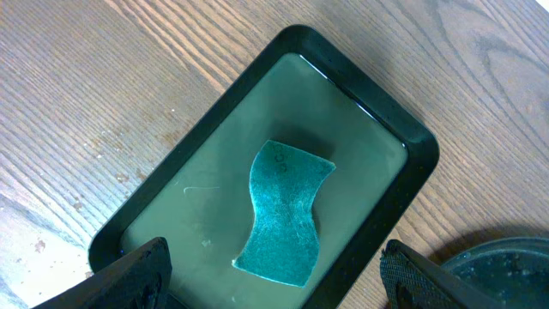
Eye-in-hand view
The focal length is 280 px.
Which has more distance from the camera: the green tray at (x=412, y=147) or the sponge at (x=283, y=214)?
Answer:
the green tray
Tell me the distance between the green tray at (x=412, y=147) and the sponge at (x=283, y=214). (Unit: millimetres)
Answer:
154mm
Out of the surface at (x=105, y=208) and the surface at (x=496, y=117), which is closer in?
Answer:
the surface at (x=105, y=208)
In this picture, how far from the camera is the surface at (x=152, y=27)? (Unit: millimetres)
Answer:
270mm
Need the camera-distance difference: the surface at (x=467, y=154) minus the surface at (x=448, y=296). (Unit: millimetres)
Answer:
246mm
